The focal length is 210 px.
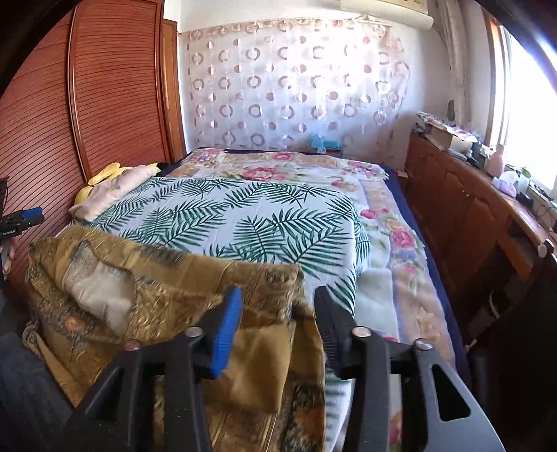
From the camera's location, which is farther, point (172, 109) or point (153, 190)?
point (172, 109)

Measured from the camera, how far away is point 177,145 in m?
1.975

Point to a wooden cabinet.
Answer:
(470,216)

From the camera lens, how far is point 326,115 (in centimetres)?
174.1

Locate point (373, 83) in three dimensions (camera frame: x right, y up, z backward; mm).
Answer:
(855, 1369, -1420)

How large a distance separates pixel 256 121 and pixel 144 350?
2.190 meters

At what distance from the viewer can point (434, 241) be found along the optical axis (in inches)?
47.70

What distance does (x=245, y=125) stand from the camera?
1.942 m

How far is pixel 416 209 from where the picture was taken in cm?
154.8

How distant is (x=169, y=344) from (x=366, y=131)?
6.982 feet

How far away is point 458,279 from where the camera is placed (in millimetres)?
881

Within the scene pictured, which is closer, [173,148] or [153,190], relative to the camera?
[153,190]

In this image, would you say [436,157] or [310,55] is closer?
[436,157]

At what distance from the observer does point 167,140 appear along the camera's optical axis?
126.7cm

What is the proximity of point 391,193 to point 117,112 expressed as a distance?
155.6cm

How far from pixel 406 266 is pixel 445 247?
824mm

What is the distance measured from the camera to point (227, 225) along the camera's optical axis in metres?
0.328

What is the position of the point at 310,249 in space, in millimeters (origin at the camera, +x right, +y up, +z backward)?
(43, -18, -283)
